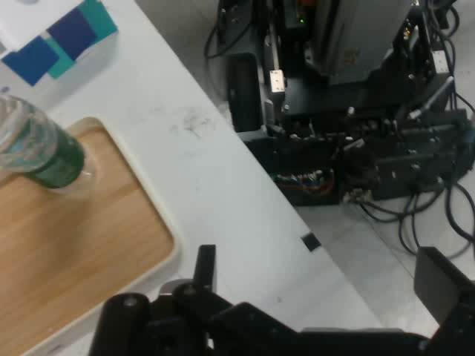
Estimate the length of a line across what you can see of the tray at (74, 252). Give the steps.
Actual size: about 17.3 cm
Opposite edges: (10, 178), (96, 306)
Apparent size = sqrt((96 - 10)^2 + (306 - 178)^2) = 154 px
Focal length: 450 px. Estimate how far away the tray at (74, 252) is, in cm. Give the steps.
Depth = focal length * actual size / apparent size = 450 * 17.3 / 154 = 50.6 cm
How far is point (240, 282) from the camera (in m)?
0.470
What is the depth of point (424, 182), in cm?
104.6
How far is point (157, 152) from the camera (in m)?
0.506
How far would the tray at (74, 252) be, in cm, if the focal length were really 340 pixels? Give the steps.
Depth = focal length * actual size / apparent size = 340 * 17.3 / 154 = 38.2 cm
